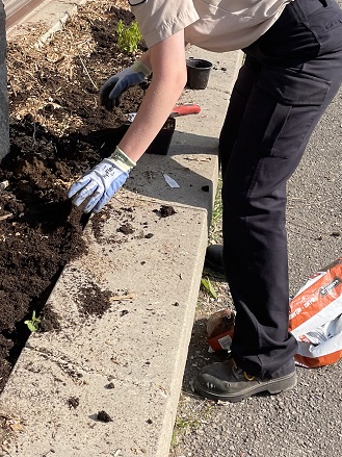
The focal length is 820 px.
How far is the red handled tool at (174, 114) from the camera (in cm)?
384.5
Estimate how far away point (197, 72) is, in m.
4.188
